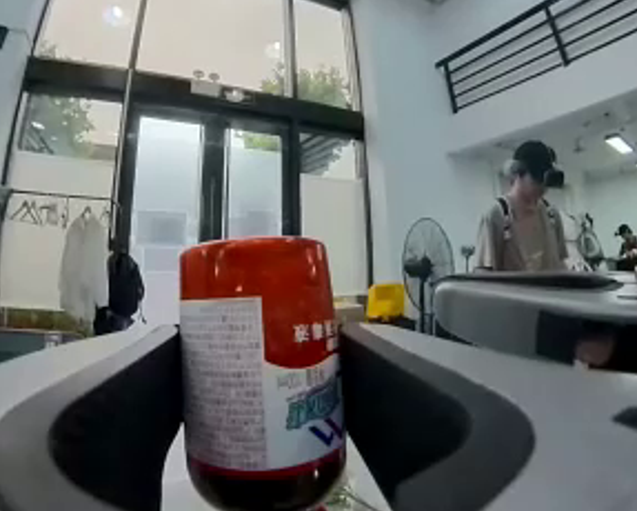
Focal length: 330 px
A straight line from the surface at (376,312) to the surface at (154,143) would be 2.6 m long.
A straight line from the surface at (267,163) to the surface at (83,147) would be 1.7 m long.
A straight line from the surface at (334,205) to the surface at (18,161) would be 3.0 m long.
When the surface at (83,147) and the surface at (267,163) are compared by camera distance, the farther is the surface at (267,163).
